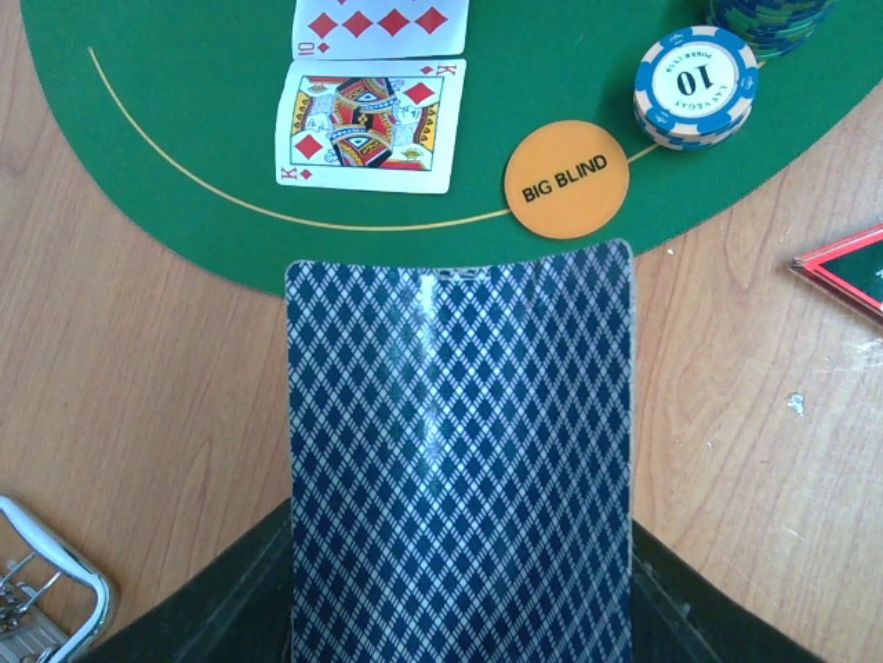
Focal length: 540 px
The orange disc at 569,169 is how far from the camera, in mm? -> 216
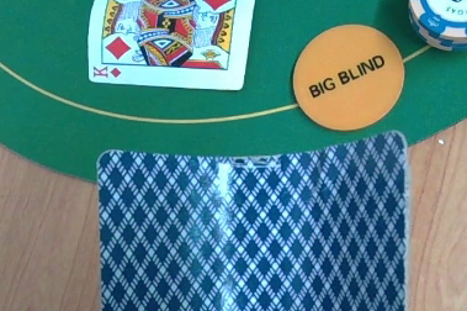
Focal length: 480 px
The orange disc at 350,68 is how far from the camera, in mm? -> 216
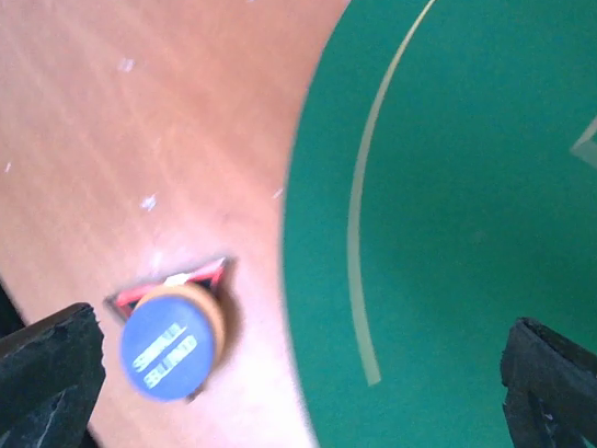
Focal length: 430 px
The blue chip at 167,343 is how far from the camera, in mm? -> 200
